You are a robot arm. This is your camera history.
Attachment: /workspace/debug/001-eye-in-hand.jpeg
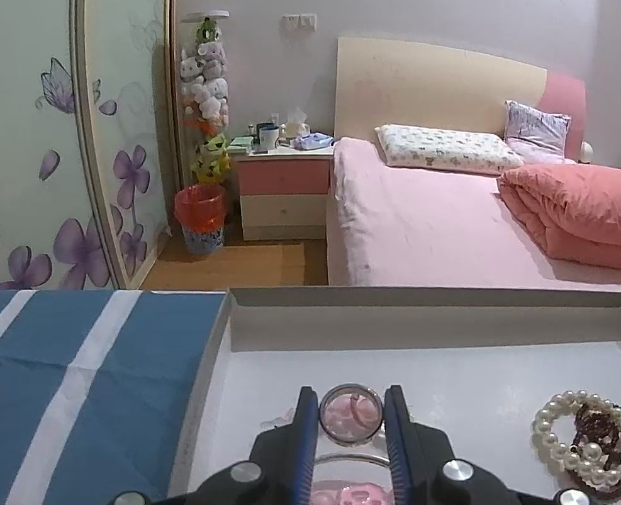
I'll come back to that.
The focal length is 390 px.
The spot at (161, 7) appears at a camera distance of 1.61 m.
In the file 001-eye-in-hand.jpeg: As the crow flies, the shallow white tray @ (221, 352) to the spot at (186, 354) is 0.04 m.
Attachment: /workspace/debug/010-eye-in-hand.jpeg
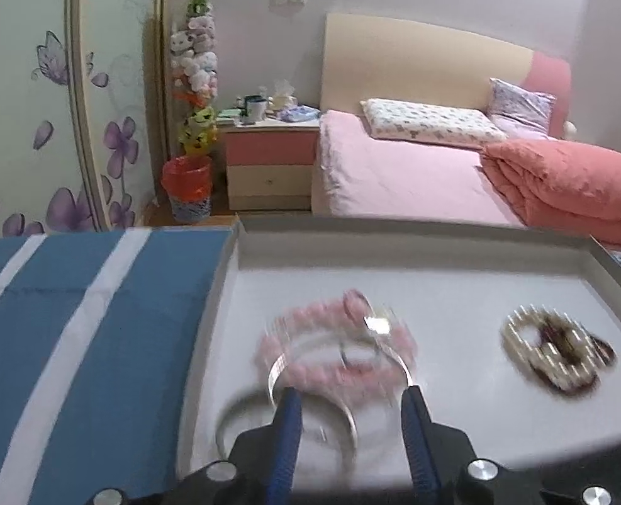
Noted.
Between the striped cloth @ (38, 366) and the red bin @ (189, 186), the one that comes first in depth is the striped cloth.
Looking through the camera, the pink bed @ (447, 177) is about 1.33 m away.
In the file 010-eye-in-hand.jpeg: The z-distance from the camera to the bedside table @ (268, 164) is 1.87 m.
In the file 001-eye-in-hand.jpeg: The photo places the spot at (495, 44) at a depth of 1.74 m.
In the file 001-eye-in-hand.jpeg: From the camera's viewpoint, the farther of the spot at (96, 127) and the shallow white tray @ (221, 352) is the spot at (96, 127).
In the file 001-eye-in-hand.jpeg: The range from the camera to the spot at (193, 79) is 1.73 m.
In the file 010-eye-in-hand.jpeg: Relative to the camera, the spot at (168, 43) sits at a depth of 1.71 m.
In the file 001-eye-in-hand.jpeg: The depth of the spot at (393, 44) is 1.76 m.
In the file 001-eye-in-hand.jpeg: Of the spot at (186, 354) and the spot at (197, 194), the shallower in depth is the spot at (186, 354).
